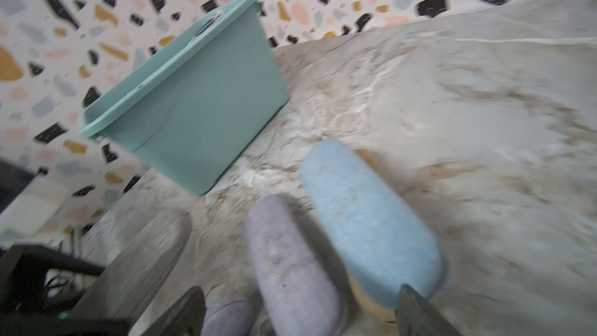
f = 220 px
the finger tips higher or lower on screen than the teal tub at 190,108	lower
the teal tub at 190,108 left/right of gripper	left
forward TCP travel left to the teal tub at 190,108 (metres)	0.26
